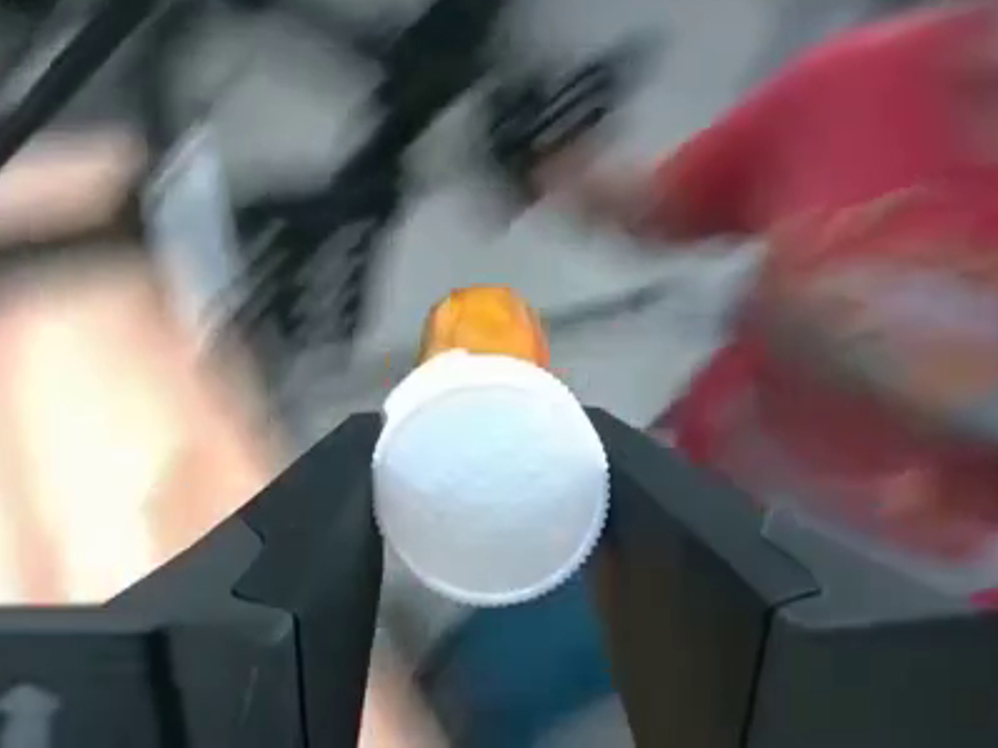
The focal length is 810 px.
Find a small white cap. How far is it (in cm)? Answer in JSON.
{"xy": [486, 456], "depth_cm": 8.4}
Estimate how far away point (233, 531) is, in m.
0.07
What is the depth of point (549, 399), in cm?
8.4
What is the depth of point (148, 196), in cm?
72.6
